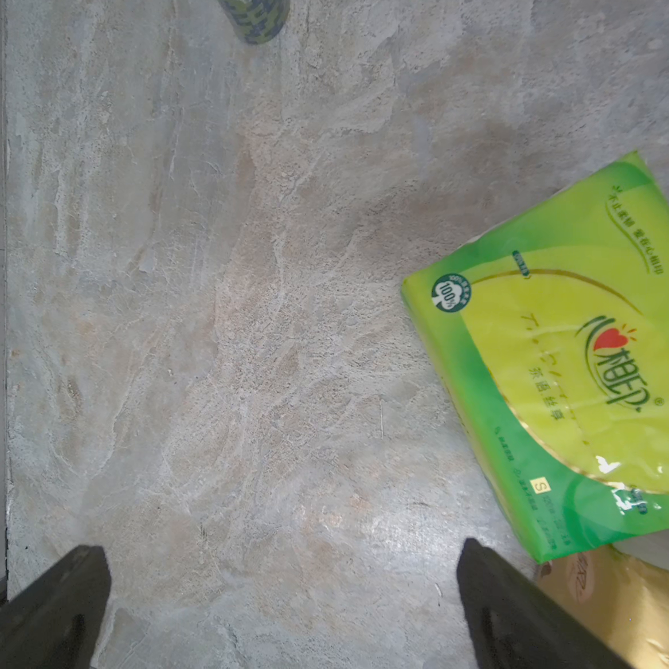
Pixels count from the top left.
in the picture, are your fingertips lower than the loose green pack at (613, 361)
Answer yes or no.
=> yes
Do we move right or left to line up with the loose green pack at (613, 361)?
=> right
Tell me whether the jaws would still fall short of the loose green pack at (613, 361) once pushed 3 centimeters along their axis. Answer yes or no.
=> yes
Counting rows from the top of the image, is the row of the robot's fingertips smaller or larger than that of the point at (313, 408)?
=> larger
